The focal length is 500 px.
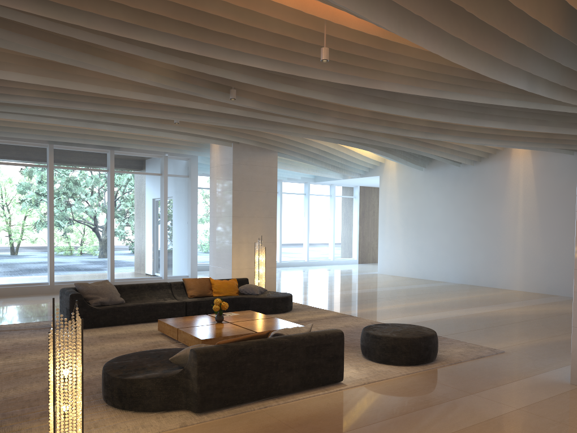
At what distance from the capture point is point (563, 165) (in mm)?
12453

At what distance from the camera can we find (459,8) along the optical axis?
509 centimetres

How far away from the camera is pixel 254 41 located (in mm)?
5563

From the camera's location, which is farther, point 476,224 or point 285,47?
point 476,224

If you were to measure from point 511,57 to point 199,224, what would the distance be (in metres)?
14.1

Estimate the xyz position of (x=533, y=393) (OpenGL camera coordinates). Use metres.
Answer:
(2.50, -1.80, -4.94)

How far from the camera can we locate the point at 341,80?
6490 mm

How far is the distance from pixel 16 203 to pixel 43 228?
0.80 metres

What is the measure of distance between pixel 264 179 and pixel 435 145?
4265 mm

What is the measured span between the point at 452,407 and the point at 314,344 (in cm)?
143

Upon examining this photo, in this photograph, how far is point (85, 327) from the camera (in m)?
7.87

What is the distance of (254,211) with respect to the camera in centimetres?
1225

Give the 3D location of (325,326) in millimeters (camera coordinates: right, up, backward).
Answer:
(613, -1826, -8199)

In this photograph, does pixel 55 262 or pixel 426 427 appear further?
pixel 55 262

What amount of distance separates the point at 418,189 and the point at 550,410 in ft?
40.5

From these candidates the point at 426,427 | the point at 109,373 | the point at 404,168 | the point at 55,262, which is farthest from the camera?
the point at 404,168

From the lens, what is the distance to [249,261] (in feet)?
39.9

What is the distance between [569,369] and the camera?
19.1ft

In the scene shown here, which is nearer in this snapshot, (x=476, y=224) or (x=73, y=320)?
(x=73, y=320)

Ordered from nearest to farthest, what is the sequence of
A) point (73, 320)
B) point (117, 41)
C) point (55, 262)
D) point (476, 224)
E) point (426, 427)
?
point (73, 320) < point (426, 427) < point (117, 41) < point (55, 262) < point (476, 224)

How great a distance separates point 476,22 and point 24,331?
7464 mm

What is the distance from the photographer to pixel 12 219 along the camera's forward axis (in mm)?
11774

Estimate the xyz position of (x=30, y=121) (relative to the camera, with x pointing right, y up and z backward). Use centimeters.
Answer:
(-538, 197, -1083)
